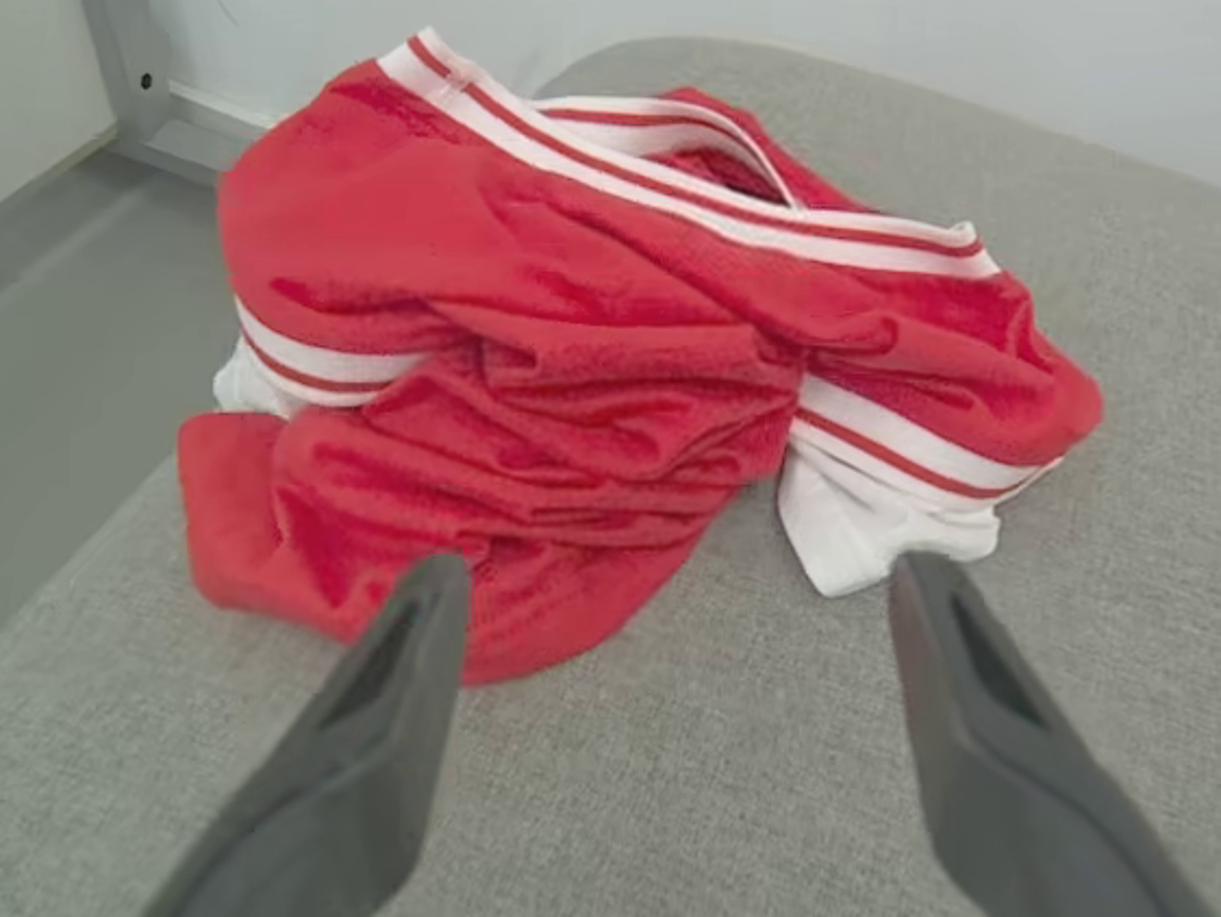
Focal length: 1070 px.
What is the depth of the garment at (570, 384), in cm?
25.1
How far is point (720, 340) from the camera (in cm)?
23.7
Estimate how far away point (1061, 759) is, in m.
0.079
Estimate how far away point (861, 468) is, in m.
0.262
